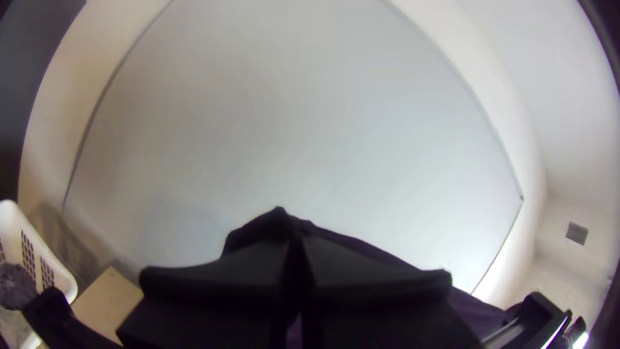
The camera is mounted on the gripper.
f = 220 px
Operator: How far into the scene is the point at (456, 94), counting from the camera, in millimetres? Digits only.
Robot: 621
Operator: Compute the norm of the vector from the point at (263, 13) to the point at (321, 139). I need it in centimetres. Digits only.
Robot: 43.4
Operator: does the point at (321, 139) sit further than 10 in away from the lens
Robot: yes
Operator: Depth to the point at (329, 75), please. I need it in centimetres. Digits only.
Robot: 57.8
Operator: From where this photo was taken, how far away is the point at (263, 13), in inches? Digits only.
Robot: 21.0
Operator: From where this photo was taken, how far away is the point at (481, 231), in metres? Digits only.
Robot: 0.718
